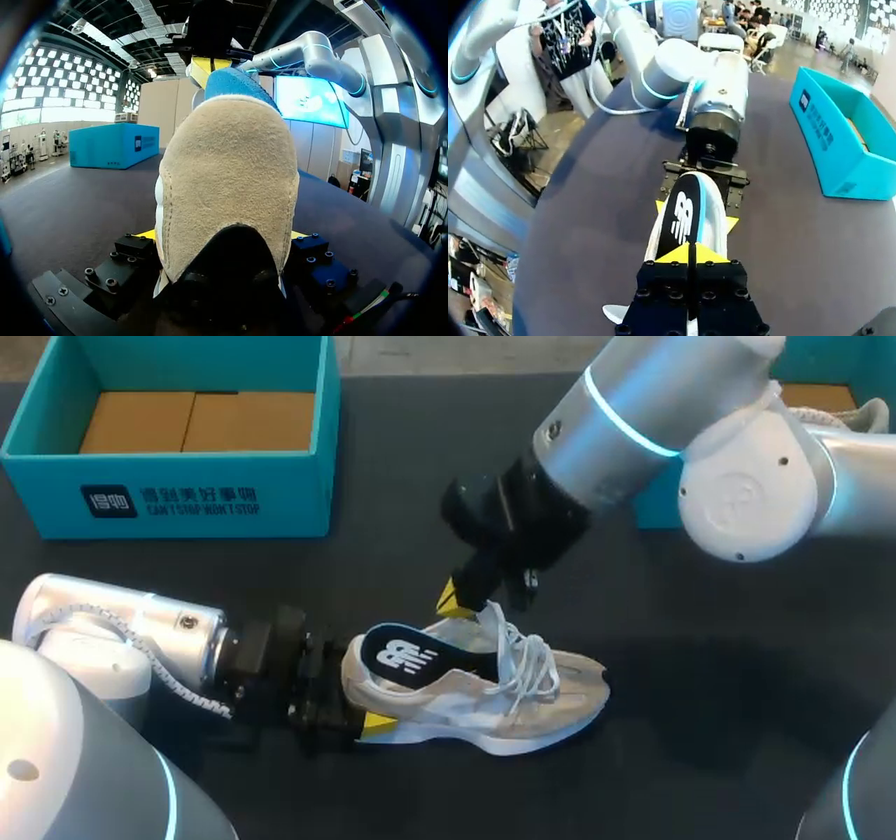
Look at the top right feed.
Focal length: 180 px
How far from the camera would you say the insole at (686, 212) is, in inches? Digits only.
6.1

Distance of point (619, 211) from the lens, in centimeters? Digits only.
30.5

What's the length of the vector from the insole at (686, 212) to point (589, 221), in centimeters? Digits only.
23.3

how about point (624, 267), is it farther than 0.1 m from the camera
yep

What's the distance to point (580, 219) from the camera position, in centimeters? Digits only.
30.4

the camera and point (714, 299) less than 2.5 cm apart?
nope

